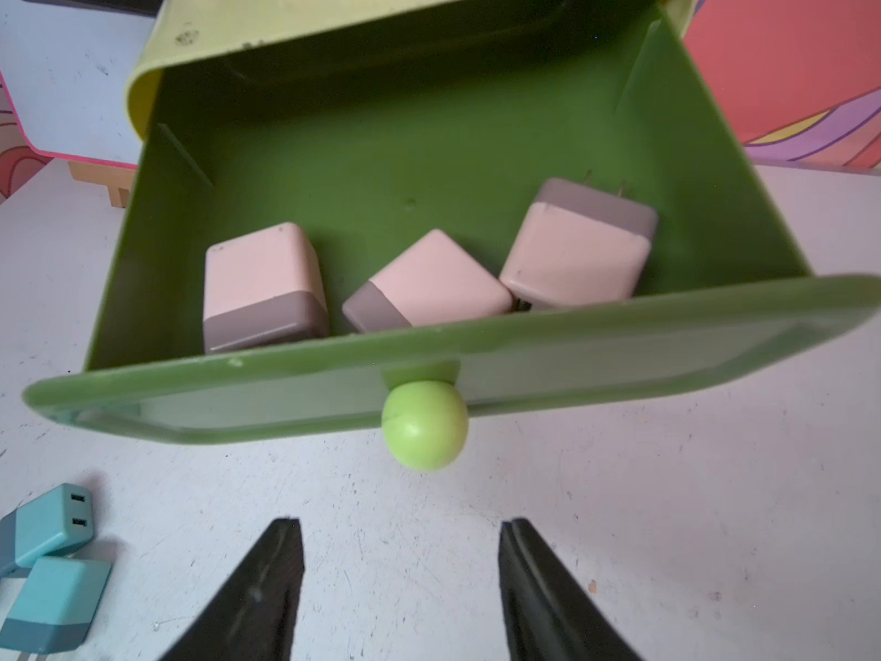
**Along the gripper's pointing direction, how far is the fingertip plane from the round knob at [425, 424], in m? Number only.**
0.009

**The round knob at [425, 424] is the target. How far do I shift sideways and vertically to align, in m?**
right 0.003, up 0.028

